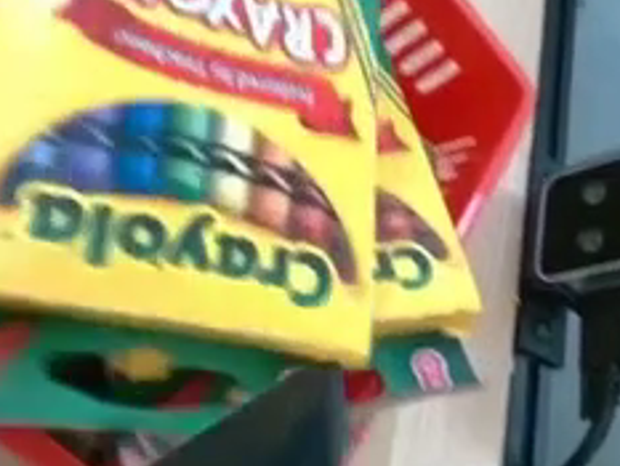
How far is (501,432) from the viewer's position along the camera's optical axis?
0.27 metres

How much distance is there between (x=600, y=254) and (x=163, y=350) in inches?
6.72

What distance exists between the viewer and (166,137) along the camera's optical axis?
0.477ft

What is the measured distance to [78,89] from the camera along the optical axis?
14.1 centimetres

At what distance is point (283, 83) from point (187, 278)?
0.04 metres

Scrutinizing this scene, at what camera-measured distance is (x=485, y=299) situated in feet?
0.92

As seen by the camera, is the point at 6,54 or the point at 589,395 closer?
the point at 6,54

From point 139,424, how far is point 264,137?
0.172 feet

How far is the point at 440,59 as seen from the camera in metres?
0.23

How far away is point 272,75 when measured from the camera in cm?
16.0

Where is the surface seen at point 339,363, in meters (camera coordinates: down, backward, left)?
(0.023, -0.154, -0.006)

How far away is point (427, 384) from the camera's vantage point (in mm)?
170

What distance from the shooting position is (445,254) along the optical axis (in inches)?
7.07

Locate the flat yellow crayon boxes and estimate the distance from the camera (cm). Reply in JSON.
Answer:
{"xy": [179, 99], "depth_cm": 14.9}

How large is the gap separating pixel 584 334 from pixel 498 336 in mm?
28

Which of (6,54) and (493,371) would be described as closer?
(6,54)

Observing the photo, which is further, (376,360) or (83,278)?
(376,360)

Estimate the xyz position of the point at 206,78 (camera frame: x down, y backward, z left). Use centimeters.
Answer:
(-2.6, -15.2, 1.7)
